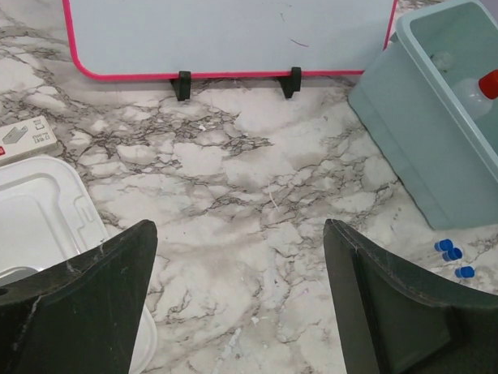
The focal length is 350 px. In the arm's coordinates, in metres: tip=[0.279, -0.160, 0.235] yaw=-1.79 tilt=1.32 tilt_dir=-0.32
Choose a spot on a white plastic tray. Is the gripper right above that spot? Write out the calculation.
White plastic tray: pixel (10, 220)
Spot straight below the gripper: (160, 291)
Gap right in the image ~ -0.133 m
Gap up in the image ~ 0.050 m
Image right, in the arm's axes = (cos(yaw), sin(yaw)) = (cos(-1.79), sin(-1.79)) = (-0.217, -0.976)
Image up, in the arm's axes = (-sin(yaw), cos(yaw)) = (0.976, -0.217)
Move = gap right * image right + gap up * image up = -0.133 * (-0.217, -0.976) + 0.050 * (0.976, -0.217) = (0.078, 0.119) m
Target = tip + move = (0.279, -0.160) + (0.078, 0.119) = (0.357, -0.041) m
Length of the move = sqrt(0.078**2 + 0.119**2) = 0.142 m
Lined up (within 0.02 m)? 0.142 >= 0.02, so no
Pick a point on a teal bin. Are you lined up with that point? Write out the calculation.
Teal bin: pixel (497, 170)
Spot straight below the gripper: (160, 291)
Gap right in the image ~ 0.318 m
Gap up in the image ~ 0.122 m
Image right, in the arm's axes = (cos(yaw), sin(yaw)) = (cos(-1.79), sin(-1.79)) = (-0.217, -0.976)
Image up, in the arm's axes = (-sin(yaw), cos(yaw)) = (0.976, -0.217)
Move = gap right * image right + gap up * image up = 0.318 * (-0.217, -0.976) + 0.122 * (0.976, -0.217) = (0.050, -0.337) m
Target = tip + move = (0.279, -0.160) + (0.050, -0.337) = (0.329, -0.497) m
Length of the move = sqrt(0.050**2 + (-0.337)**2) = 0.341 m
Lined up (within 0.02 m)? 0.341 >= 0.02, so no
